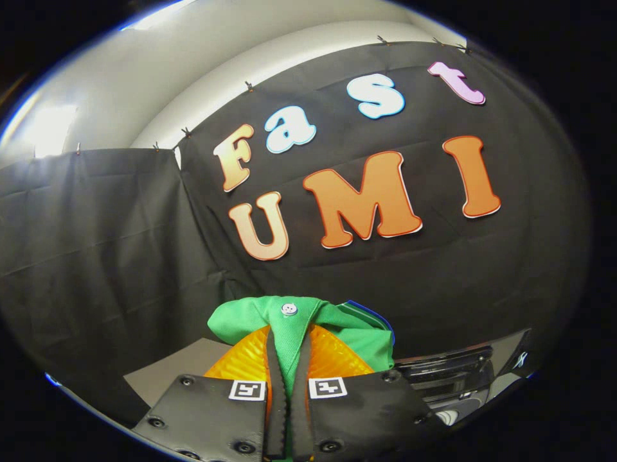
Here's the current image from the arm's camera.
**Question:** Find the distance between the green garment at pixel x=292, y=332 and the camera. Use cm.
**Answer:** Roughly 11.7 cm.

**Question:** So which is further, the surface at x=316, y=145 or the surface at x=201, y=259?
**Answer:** It's the surface at x=201, y=259.

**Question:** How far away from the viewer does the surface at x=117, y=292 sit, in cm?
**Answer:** Around 60.1 cm.

